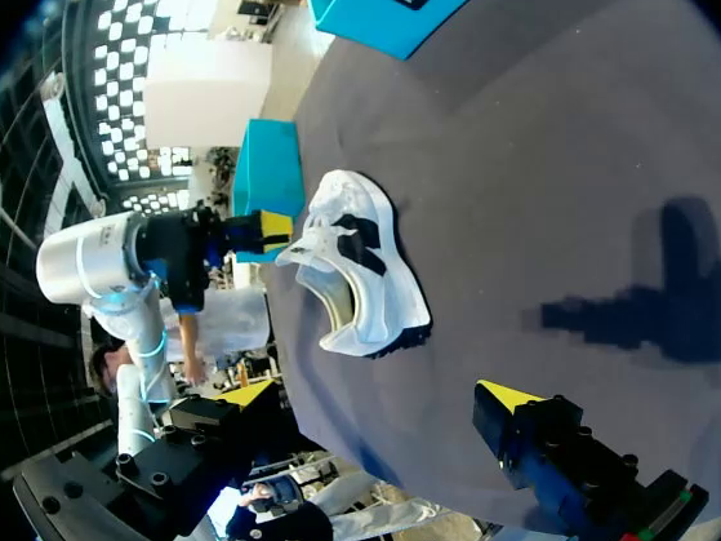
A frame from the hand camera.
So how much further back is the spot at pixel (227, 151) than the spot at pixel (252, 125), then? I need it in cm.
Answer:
About 566.0cm.
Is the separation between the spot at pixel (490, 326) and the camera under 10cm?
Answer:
No.
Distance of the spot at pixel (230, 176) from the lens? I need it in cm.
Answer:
About 667.3cm.
